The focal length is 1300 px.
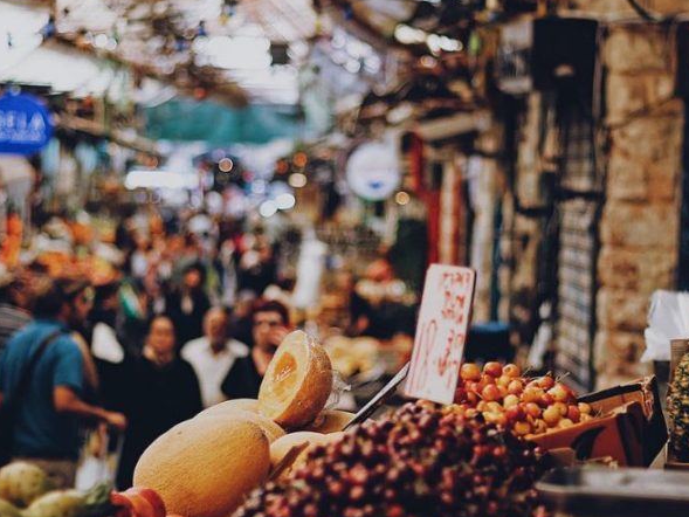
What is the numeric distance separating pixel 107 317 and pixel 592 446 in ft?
28.6

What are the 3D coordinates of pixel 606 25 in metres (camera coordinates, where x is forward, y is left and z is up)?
(7.97, -1.62, 1.44)

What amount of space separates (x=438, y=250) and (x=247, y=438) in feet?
54.0

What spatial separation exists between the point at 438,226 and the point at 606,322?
1293 centimetres

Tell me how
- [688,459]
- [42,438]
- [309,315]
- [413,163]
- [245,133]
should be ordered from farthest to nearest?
[245,133], [413,163], [309,315], [42,438], [688,459]

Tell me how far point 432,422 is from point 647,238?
4.75m

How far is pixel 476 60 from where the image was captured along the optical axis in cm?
1221

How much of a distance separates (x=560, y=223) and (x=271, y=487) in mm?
7247

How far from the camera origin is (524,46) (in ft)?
27.7

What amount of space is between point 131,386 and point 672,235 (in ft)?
11.9

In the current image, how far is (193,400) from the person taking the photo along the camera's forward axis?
28.3ft

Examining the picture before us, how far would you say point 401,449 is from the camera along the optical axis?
305 cm

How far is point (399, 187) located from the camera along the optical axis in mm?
22940

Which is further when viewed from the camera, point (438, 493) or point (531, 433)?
point (531, 433)

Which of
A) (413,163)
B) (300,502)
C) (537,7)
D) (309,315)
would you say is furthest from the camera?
(413,163)

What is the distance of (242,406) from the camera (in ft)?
15.4

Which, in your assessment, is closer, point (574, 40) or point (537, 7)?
point (574, 40)

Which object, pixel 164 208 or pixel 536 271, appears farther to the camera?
pixel 164 208

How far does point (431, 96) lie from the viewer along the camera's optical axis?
46.5 ft

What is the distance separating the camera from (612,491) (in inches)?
96.7

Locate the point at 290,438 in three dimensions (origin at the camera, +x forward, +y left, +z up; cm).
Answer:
(408, 17, -56)

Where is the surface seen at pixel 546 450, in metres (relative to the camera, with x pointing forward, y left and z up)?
(3.45, -0.54, -0.51)

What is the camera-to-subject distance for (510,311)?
12.0 meters
